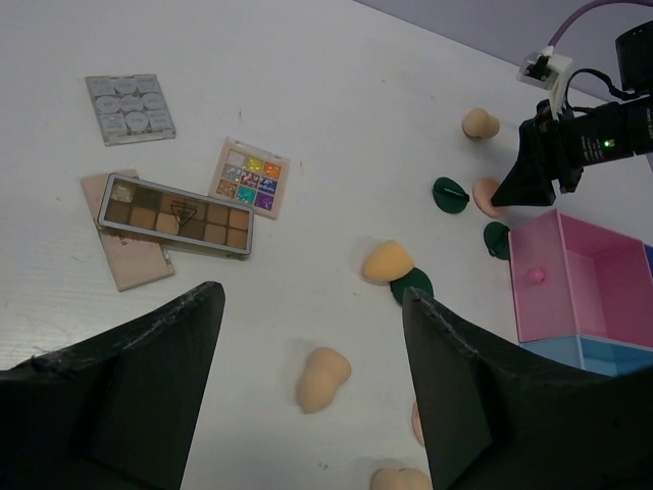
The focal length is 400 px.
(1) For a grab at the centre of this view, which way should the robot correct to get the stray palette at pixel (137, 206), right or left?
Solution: left
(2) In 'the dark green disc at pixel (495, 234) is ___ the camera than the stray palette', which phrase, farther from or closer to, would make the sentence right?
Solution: farther from
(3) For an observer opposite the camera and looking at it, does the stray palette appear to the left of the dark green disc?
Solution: no
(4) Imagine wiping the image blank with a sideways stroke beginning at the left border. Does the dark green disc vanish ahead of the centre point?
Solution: no
